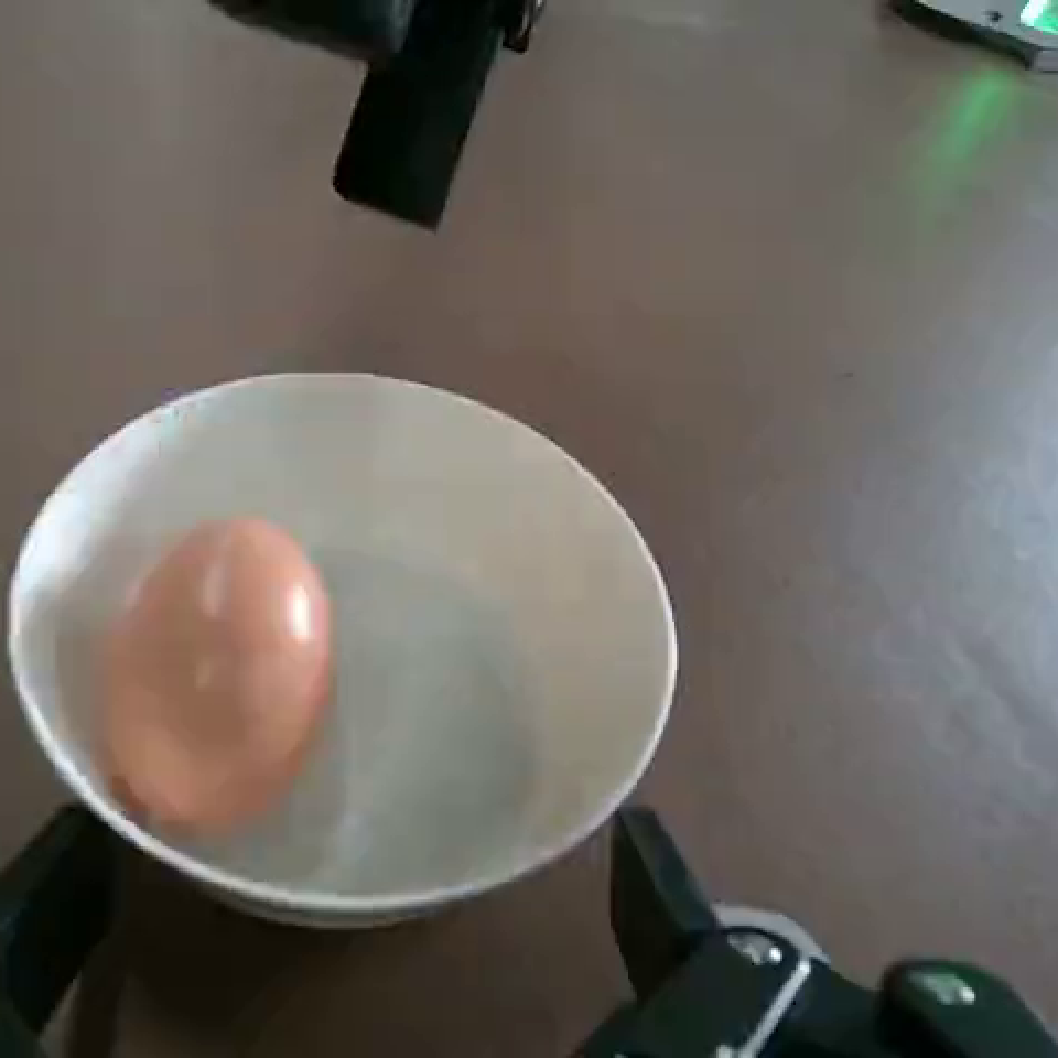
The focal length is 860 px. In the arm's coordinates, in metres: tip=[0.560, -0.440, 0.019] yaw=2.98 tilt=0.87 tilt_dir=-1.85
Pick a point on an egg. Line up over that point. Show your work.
Egg: at (217, 668)
Where the gripper would land: (360, 849)
Error right in the image ≈ -0.028 m
Error up in the image ≈ 0.015 m
Image right, in the arm's axes = (cos(yaw), sin(yaw)) = (cos(2.98), sin(2.98)) = (-0.987, 0.161)
Image up, in the arm's axes = (-sin(yaw), cos(yaw)) = (-0.161, -0.987)
Move = error right × image right + error up × image up = -0.028 × (-0.987, 0.161) + 0.015 × (-0.161, -0.987) = (0.025, -0.019) m
Target = tip + move = (0.560, -0.440) + (0.025, -0.019) = (0.585, -0.459) m
Length of the move = √(0.025² + (-0.019)²) = 0.031 m
Lined up before the move (within 0.02 m)? 0.031 ≥ 0.02, so no
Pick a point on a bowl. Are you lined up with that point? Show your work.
Bowl: at (571, 554)
Where the gripper would land: (360, 849)
Error right in the image ≈ 0.041 m
Error up in the image ≈ 0.054 m
Image right, in the arm's axes = (cos(yaw), sin(yaw)) = (cos(2.98), sin(2.98)) = (-0.987, 0.161)
Image up, in the arm's axes = (-sin(yaw), cos(yaw)) = (-0.161, -0.987)
Move = error right × image right + error up × image up = 0.041 × (-0.987, 0.161) + 0.054 × (-0.161, -0.987) = (-0.049, -0.047) m
Target = tip + move = (0.560, -0.440) + (-0.049, -0.047) = (0.511, -0.487) m
Length of the move = √((-0.049)² + (-0.047)²) = 0.068 m
Lined up (within 0.02 m)? 0.068 ≥ 0.02, so no
